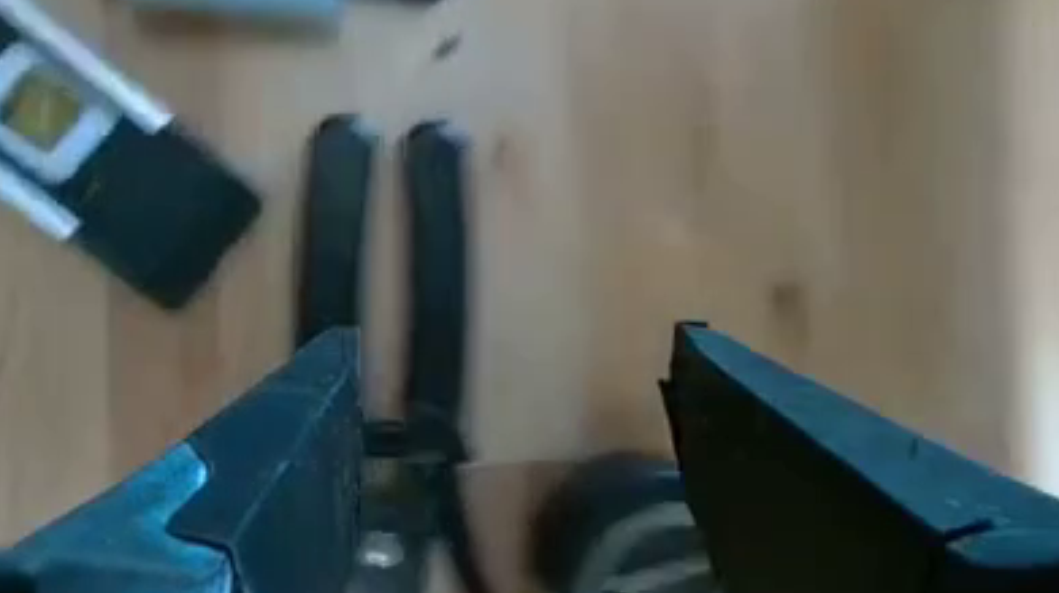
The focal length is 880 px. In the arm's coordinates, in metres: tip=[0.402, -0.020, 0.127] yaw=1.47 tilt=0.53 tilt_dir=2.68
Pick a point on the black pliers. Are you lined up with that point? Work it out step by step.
Black pliers: pixel (434, 274)
Going straight down, the gripper lands at: (378, 346)
Error right in the image ≈ 0.014 m
Error up in the image ≈ 0.020 m
Image right, in the arm's axes = (cos(yaw), sin(yaw)) = (cos(1.47), sin(1.47)) = (0.101, 0.995)
Image up, in the arm's axes = (-sin(yaw), cos(yaw)) = (-0.995, 0.101)
Move = error right × image right + error up × image up = 0.014 × (0.101, 0.995) + 0.020 × (-0.995, 0.101) = (-0.018, 0.016) m
Goal = tip + move = (0.402, -0.020) + (-0.018, 0.016) = (0.384, -0.004) m
Distance to move = √((-0.018)² + 0.016²) = 0.024 m
Lined up (within 0.02 m)? 0.024 ≥ 0.02, so no
